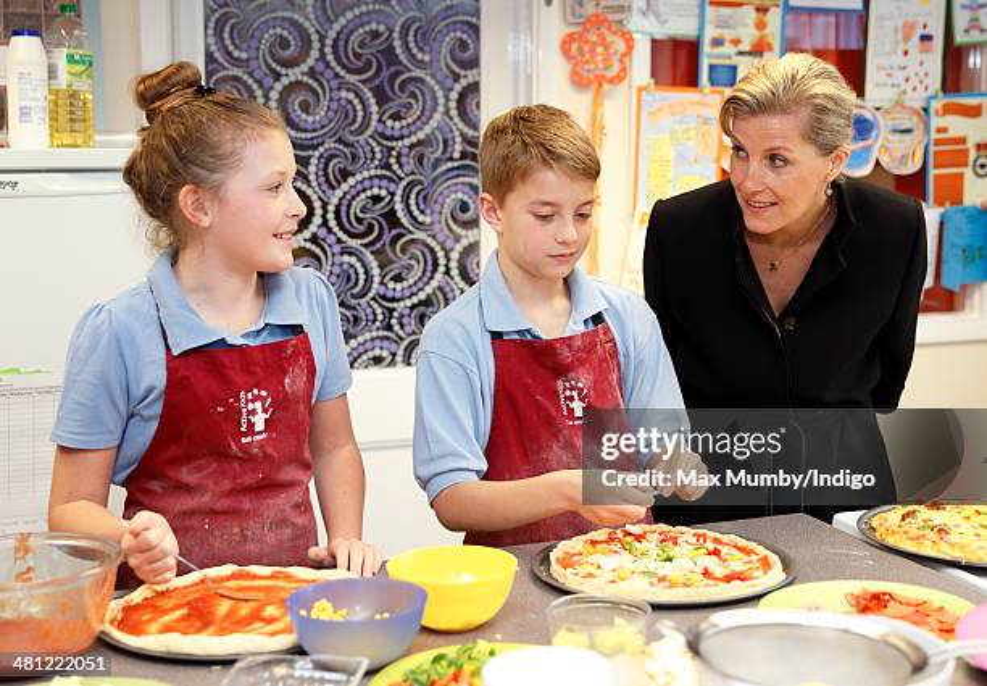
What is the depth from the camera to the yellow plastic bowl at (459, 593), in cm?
147.6
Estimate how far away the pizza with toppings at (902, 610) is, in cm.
151.5
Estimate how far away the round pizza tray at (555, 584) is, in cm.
163.6
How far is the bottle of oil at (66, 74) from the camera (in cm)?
264.1
